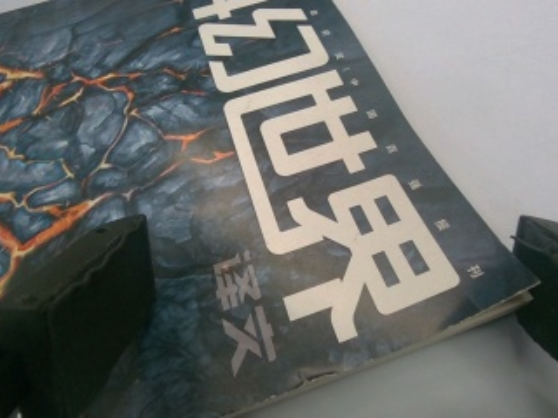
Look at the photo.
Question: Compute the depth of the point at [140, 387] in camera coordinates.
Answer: Approx. 8.0 centimeters.

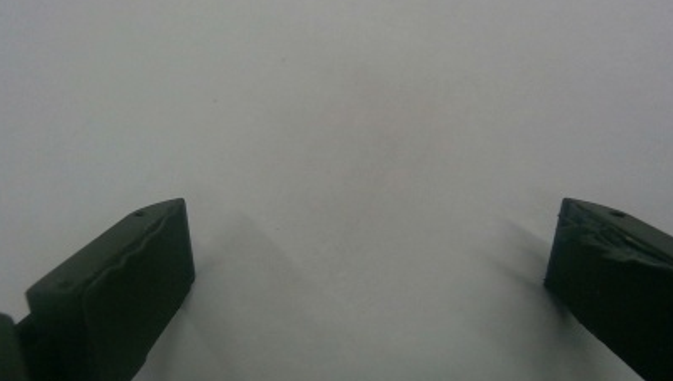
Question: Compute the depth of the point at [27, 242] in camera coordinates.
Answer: Approx. 10.2 centimeters.

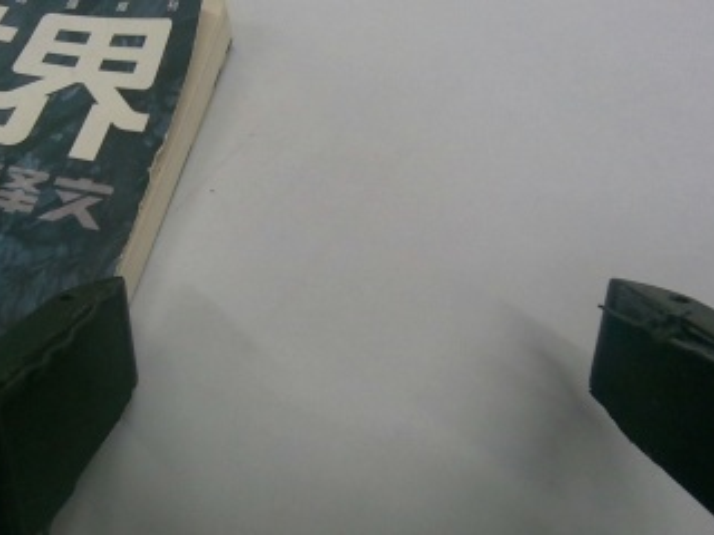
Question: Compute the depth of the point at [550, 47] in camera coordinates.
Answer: Approx. 14.9 centimeters.

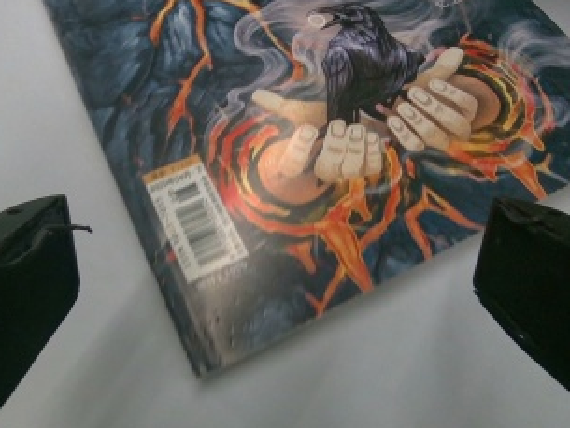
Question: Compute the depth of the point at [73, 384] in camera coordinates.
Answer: Approx. 11.1 centimeters.

